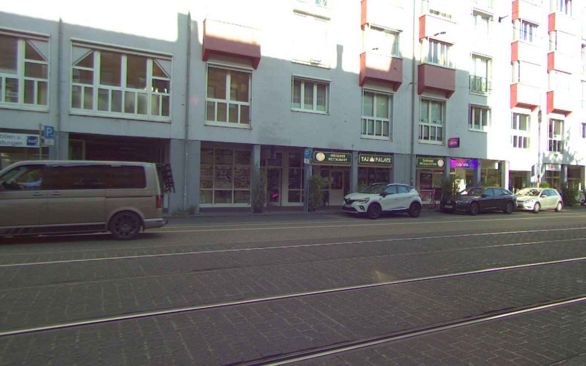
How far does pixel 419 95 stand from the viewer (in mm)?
22292

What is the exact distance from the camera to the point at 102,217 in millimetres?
9040

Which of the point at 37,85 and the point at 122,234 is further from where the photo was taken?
the point at 37,85

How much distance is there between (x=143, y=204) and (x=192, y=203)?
21.6 feet

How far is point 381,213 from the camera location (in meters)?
18.6

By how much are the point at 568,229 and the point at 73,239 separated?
13747 millimetres

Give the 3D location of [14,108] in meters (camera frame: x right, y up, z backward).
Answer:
(-9.86, 2.54, -13.24)

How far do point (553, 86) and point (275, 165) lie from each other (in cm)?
2170

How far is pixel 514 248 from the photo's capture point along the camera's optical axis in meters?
8.22

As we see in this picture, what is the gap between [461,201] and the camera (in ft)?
67.5

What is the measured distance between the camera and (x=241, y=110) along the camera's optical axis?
20205 mm

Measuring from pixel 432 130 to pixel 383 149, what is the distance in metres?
4.16

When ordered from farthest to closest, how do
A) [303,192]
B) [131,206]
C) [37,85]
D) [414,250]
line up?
[303,192], [37,85], [131,206], [414,250]

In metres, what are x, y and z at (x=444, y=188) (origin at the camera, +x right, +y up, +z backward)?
(9.01, -0.31, -22.96)

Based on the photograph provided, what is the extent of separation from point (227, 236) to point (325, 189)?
14191mm

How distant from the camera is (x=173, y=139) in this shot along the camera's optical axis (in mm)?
15833

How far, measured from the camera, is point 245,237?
9379 mm

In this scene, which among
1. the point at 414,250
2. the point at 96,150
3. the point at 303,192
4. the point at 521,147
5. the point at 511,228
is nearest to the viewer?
the point at 414,250

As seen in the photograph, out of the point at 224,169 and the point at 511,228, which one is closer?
the point at 511,228

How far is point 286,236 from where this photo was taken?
8.84 metres

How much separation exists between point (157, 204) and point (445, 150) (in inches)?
746

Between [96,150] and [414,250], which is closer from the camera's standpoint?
[414,250]

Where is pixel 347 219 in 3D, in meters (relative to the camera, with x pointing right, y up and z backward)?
(2.19, -1.40, -15.36)
